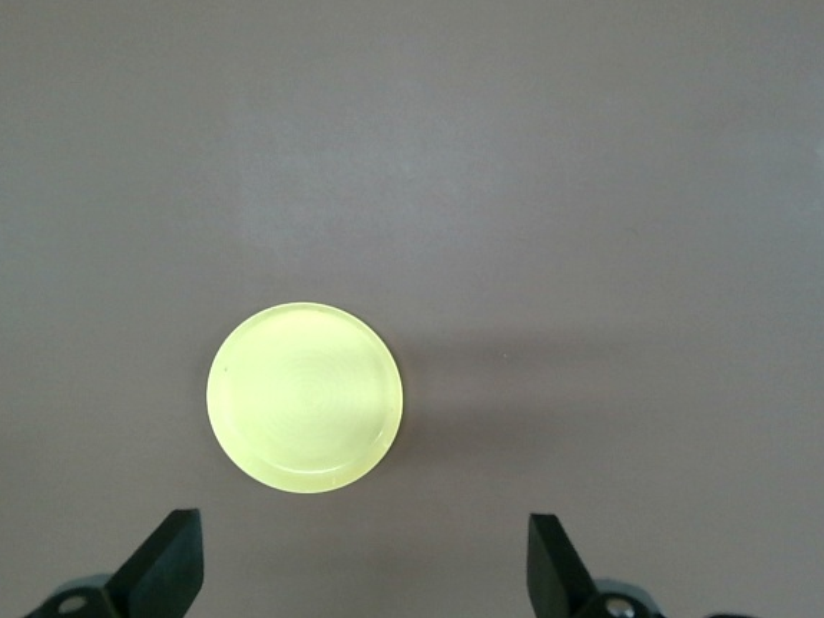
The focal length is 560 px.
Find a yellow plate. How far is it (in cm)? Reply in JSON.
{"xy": [305, 386], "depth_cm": 53.8}
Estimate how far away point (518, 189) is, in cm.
51.7
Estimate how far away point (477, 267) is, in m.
0.526
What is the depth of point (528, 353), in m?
0.537
